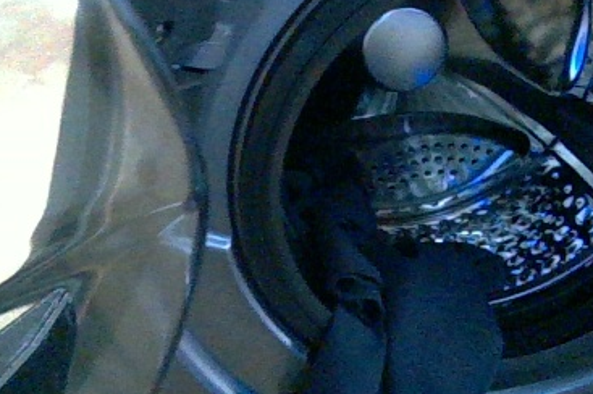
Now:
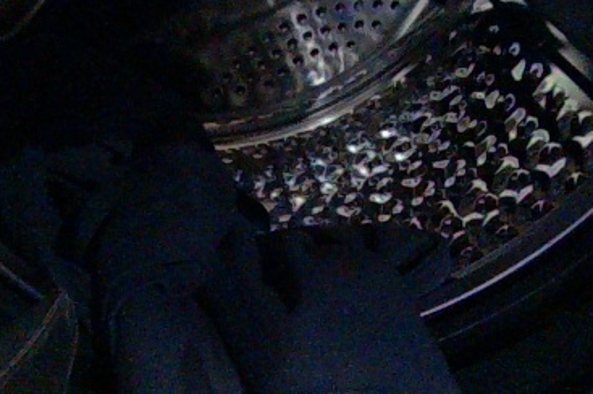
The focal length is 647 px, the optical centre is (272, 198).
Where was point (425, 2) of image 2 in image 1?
[510, 153]
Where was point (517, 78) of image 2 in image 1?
[567, 206]
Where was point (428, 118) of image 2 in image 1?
[500, 228]
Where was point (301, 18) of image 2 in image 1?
[423, 147]
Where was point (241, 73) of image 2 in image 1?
[376, 176]
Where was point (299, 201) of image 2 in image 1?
hidden
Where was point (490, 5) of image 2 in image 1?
[556, 162]
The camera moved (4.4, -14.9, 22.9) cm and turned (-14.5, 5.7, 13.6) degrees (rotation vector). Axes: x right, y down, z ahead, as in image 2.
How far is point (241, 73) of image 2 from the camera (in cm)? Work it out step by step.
Match in image 1: (376, 176)
Lens distortion: small
Corrected for the turn = (376, 176) rotated by (14.5, -5.7, -13.6) degrees = (286, -8)
Disparity in y = -8 − 73 = -81 px
Pixels from centre = -8 − 198 = -206 px
Depth = (focal length × move down − pixels from centre × move ahead) / disparity = (647 × (-14.9) − (-206) × 22.9) / (-81) = (-9640.3 − (-4717.4)) / (-81) = -4922.9 / (-81) = 60.8 cm
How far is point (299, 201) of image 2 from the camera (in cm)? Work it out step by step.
Match in image 1: hidden, so can't triangulate
Depth ≈ 58.4 cm
